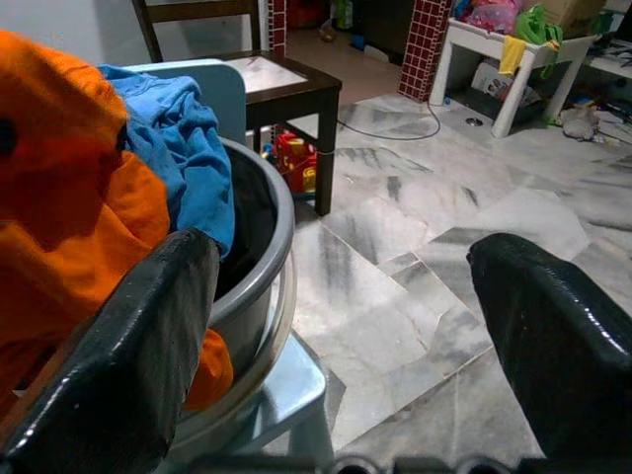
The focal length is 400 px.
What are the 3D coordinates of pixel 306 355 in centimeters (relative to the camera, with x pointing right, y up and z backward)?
(-1.6, -18.5, -60.3)

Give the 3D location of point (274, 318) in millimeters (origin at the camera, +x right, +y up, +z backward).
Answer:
(-47, -93, -436)

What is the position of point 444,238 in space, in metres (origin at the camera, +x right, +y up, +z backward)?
(0.398, -0.014, -1.241)

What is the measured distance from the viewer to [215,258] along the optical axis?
10.5 cm

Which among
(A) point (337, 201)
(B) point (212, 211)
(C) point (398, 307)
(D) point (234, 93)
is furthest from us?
(A) point (337, 201)

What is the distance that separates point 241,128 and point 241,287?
0.372m

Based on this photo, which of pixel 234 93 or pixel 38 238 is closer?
pixel 38 238

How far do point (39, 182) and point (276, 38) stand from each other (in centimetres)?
138.7

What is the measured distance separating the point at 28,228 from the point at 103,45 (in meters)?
1.206

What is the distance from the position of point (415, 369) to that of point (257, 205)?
65.5 centimetres

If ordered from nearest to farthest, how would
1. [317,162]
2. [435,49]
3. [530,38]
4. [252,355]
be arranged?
[252,355]
[317,162]
[530,38]
[435,49]

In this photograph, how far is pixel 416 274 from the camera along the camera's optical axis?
3.681 ft

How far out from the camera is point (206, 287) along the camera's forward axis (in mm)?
95

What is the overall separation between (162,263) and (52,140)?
15.1cm

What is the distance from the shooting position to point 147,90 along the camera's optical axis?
1.375 feet

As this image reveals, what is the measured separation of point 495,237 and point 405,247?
1.125m

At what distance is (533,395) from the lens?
0.259 ft

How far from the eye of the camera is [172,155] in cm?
32.8

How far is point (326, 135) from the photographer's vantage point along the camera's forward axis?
3.733 feet

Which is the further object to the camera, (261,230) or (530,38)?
(530,38)

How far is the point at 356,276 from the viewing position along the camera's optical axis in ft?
3.608

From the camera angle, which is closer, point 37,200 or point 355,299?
point 37,200

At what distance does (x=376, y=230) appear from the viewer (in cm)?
125.0
